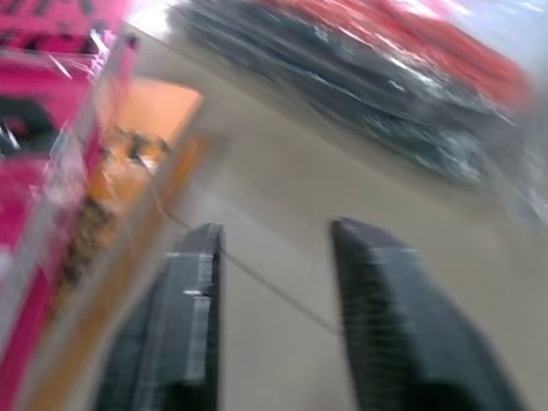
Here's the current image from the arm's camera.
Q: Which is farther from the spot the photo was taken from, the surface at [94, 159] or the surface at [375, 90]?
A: The surface at [375, 90].
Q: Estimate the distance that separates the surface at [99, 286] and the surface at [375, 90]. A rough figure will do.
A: Around 16 cm.
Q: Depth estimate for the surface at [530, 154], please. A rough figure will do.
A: Around 22 cm.
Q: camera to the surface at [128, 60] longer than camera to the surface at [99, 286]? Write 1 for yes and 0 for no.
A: 1
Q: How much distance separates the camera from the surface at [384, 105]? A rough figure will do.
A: Around 23 cm.
